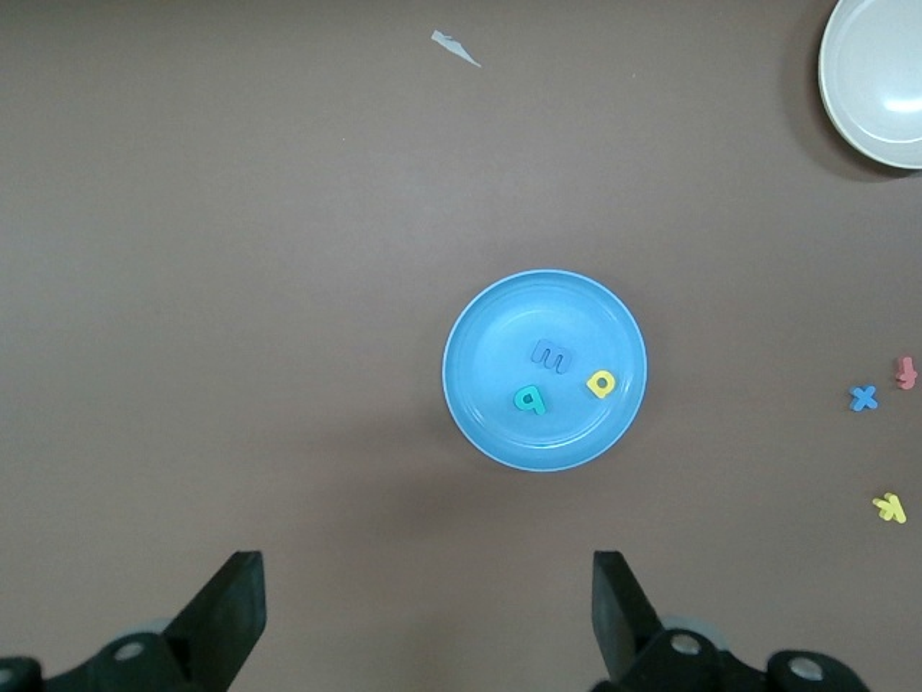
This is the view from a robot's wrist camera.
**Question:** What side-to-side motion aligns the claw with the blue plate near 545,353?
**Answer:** right 8.9 cm

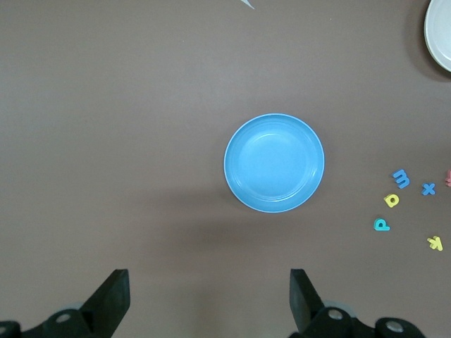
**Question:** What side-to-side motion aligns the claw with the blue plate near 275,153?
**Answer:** right 10.5 cm

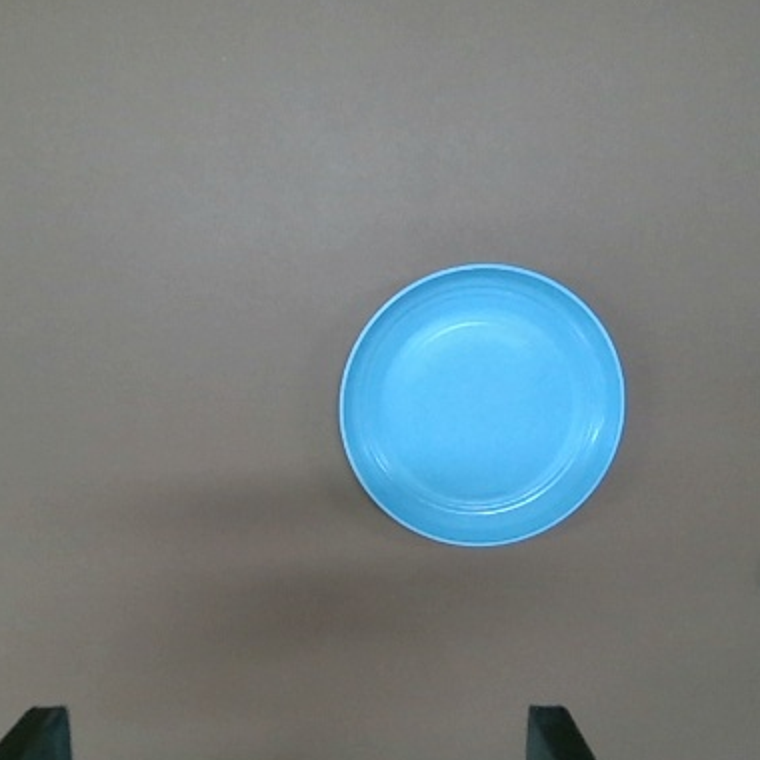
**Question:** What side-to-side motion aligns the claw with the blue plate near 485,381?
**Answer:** right 10.5 cm

